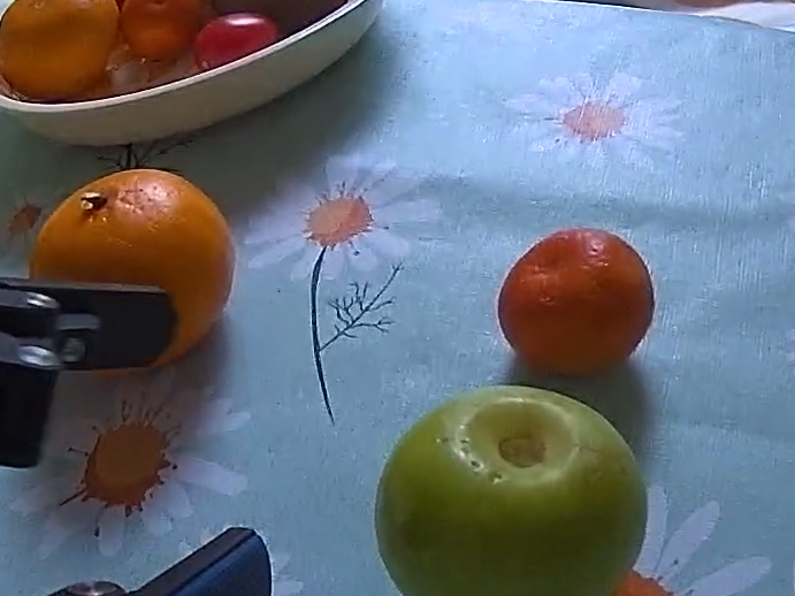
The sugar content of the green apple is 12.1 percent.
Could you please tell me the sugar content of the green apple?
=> The sugar content of the green apple is 12.1 percent.
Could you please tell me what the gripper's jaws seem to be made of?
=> They seem to be made of dark plastic or metal, with metal screws.
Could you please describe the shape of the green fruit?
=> Round, with a dimpled top
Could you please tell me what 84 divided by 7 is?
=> It is 12
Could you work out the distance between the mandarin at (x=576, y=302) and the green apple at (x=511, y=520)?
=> 7.2 centimetres.
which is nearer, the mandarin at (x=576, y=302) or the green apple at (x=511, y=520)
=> The green apple.
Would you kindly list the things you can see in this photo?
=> I can see a green apple, orange citrus fruits, a pale bowl of fruit, a floral tablecloth and parts of a gripper.
